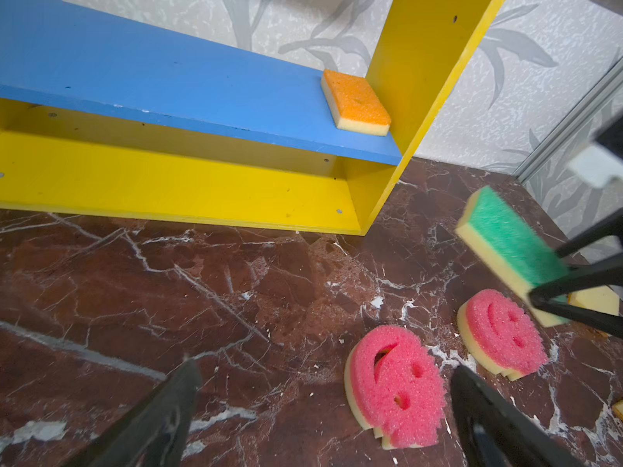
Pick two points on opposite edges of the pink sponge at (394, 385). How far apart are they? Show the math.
True size ≈ 10.2 cm
Endpoints: (345, 389), (442, 383)
Apparent size = √((442 - 345)² + (389 - 383)²) = 97 px
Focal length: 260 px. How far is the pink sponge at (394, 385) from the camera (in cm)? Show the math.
Distance from the camera = focal length × true size / apparent size = 260 × 10.2 / 97 = 27.3 cm
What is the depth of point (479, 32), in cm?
23.2
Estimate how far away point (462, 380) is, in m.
0.086
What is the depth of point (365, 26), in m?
0.482
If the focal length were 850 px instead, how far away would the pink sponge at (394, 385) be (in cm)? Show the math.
Distance from the camera = focal length × true size / apparent size = 850 × 10.2 / 97 = 89.4 cm
